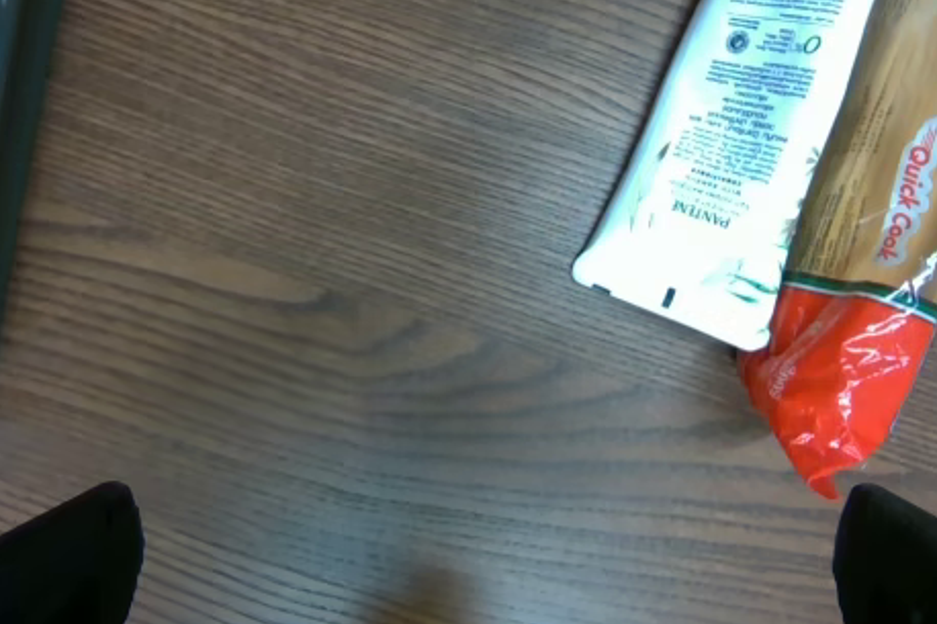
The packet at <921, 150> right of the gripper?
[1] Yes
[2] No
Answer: [1] Yes
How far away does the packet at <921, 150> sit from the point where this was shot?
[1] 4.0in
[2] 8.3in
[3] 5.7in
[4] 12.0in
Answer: [2] 8.3in
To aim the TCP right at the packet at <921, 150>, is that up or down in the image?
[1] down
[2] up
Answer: [2] up
